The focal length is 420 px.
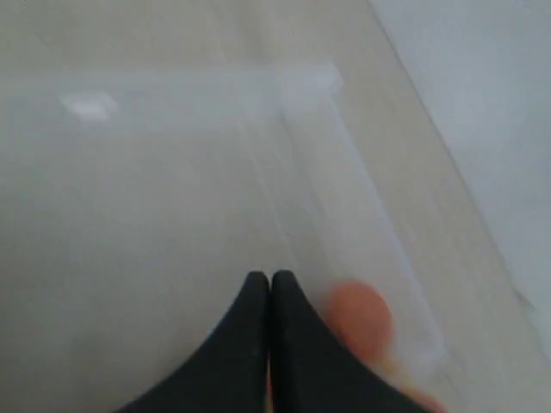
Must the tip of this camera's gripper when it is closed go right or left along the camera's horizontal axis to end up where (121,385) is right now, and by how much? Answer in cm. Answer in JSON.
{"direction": "left", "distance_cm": 7.9}

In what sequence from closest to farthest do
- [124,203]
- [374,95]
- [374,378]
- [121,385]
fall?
[374,378] → [121,385] → [124,203] → [374,95]

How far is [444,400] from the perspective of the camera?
1.123ft

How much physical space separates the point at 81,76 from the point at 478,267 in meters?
0.393

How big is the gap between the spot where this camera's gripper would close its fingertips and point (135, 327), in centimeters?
14.9

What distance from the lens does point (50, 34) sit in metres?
0.297

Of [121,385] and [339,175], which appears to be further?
[339,175]

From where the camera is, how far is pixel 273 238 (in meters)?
0.313

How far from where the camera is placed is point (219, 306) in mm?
270

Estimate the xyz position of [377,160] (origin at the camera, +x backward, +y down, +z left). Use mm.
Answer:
(-416, -28, -101)

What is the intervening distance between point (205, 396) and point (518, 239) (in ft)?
1.459

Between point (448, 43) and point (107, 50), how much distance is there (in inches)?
13.53

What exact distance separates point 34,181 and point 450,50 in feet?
1.353

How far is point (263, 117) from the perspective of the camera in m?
0.361

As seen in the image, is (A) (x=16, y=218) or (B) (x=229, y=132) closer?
(A) (x=16, y=218)

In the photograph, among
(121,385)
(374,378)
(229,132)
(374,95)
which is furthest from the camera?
(374,95)

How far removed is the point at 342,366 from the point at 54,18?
12.85 inches

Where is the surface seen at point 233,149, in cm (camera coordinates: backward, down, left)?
(-33.0, -3.1, 3.2)

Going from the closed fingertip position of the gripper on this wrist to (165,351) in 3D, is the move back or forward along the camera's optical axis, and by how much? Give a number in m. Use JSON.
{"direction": "forward", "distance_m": 0.122}

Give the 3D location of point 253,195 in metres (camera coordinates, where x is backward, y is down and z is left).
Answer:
(-0.320, 0.005, 0.016)

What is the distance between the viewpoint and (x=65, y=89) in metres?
0.283

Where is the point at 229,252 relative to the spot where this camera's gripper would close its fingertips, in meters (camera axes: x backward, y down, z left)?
(-0.169, 0.012, 0.030)

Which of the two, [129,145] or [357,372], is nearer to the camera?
[357,372]

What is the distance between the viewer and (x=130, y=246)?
10.13 inches

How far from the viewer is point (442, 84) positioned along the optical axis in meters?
0.468

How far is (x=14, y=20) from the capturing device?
0.947ft

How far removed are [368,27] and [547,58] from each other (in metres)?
0.204
